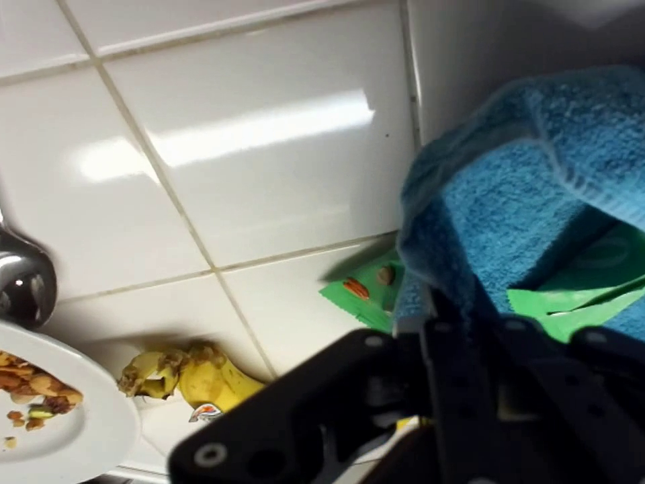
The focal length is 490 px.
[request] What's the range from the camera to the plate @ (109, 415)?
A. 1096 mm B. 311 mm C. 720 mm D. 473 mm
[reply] B
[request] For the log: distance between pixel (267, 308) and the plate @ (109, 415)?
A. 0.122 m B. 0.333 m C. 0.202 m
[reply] A
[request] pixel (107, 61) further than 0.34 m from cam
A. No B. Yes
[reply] A
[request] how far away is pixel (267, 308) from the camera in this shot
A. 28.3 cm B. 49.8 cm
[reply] A
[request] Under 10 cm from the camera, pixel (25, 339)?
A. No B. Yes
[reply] A
